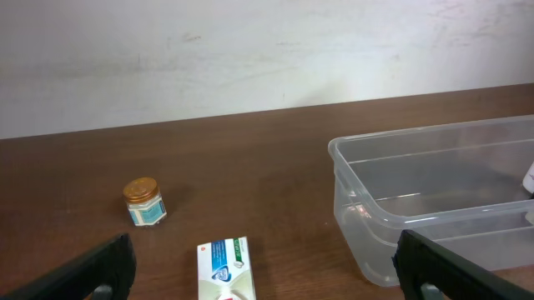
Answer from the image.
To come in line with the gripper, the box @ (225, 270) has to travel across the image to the right.
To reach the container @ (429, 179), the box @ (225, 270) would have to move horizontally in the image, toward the right.
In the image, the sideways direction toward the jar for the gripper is left.
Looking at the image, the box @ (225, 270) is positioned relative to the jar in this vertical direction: down.
